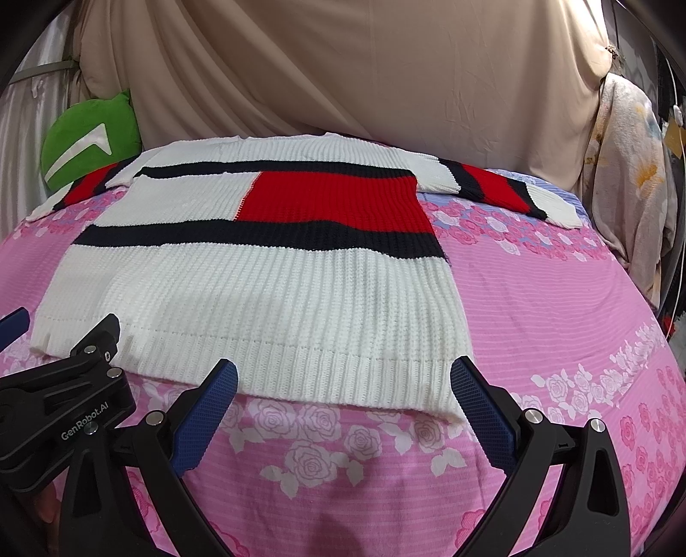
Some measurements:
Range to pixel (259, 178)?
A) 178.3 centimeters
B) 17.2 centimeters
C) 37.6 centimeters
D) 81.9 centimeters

C

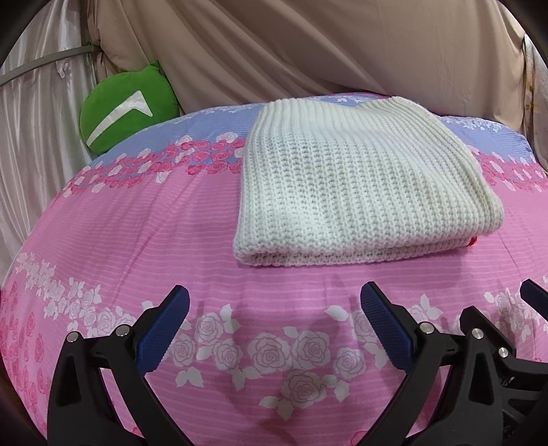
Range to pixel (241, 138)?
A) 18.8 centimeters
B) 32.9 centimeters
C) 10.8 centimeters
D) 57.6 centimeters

B

